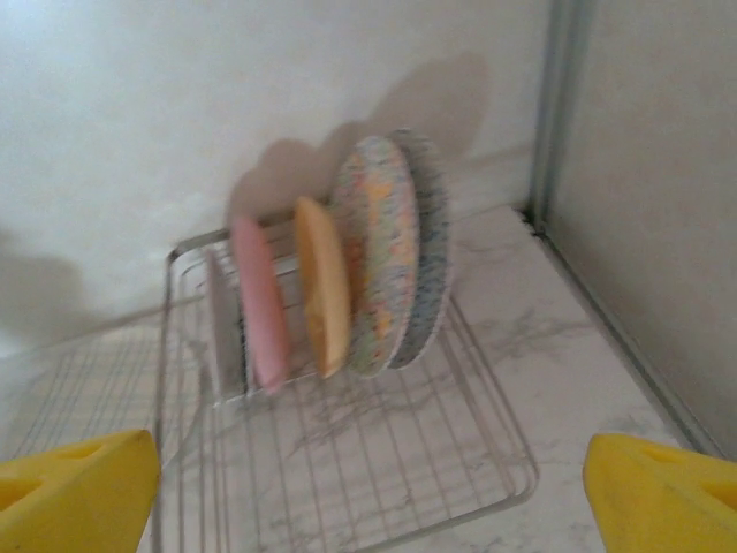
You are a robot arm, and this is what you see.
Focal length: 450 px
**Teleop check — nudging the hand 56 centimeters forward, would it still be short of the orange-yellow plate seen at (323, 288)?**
no

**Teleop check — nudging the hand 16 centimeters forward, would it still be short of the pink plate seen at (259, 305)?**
yes

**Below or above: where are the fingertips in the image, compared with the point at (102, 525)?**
above

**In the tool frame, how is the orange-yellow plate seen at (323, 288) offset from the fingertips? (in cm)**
left 4.5 centimeters; down 10.6 centimeters; forward 30.0 centimeters

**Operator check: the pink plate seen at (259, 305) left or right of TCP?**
left

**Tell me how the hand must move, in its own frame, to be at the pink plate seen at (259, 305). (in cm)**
left 10.1 centimeters; down 11.9 centimeters; forward 29.0 centimeters

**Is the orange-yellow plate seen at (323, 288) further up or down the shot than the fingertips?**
up

